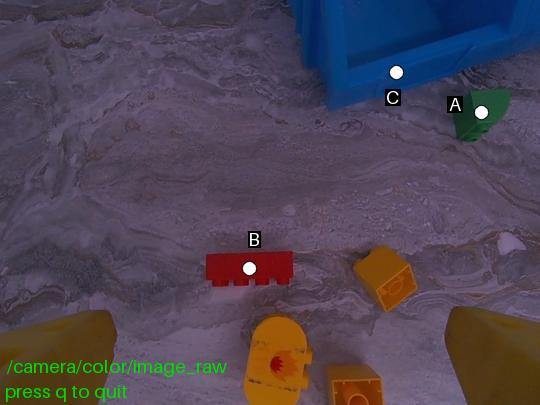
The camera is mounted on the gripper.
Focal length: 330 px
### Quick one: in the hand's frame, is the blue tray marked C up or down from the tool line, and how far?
up: 5.4 cm

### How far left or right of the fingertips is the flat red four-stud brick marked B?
left: 2.1 cm

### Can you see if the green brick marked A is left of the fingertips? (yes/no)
no

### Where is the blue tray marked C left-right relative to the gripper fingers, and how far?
right: 8.8 cm

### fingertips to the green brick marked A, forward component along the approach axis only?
20.0 cm

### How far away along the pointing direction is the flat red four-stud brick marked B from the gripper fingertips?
12.6 cm

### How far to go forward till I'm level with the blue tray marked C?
19.6 cm

